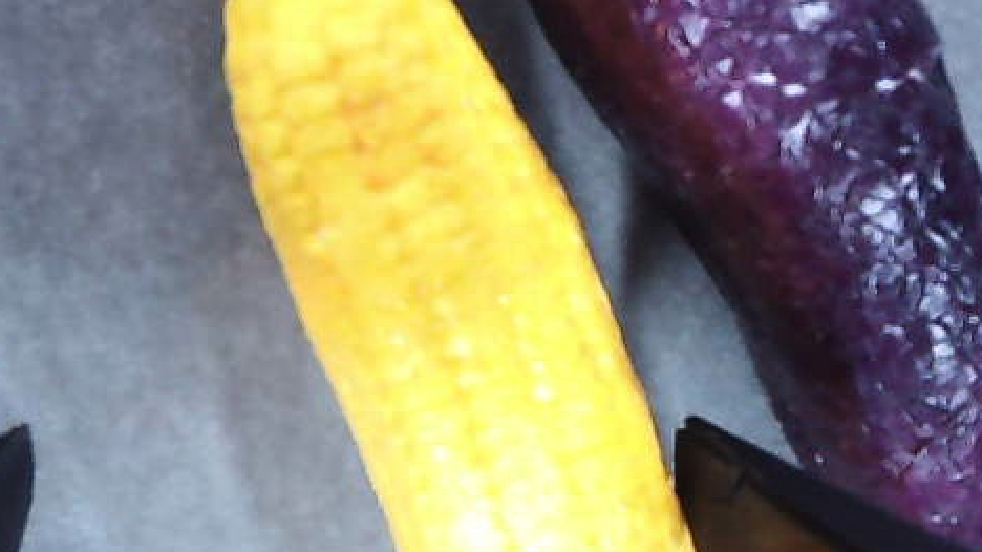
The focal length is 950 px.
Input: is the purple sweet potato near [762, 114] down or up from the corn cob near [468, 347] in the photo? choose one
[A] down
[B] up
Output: B
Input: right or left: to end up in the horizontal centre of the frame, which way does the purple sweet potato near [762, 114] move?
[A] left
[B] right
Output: A
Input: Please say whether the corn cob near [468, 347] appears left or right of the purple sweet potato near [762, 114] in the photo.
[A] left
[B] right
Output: A
